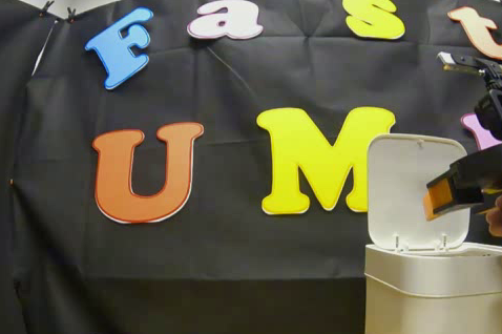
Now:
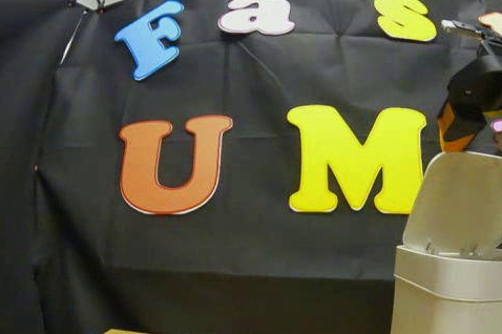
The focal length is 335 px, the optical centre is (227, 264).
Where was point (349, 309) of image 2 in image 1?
[324, 308]
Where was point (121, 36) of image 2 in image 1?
[91, 45]
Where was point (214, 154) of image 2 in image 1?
[187, 161]
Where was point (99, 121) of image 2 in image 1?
[72, 132]
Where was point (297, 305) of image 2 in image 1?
[275, 306]
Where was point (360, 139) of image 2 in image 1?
[330, 140]
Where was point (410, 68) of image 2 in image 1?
[378, 67]
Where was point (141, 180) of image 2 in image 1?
[115, 189]
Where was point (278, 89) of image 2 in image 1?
[248, 94]
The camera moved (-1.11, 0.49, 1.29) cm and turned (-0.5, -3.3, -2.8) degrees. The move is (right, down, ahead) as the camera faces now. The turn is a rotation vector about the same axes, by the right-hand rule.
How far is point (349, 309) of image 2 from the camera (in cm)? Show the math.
Same point in image 1: (324, 308)
Lens distortion: too large to triangulate
Depth ≈ 70.6 cm
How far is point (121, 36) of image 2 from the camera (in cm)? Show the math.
Same point in image 1: (91, 45)
Lens distortion: too large to triangulate
Depth ≈ 77.4 cm
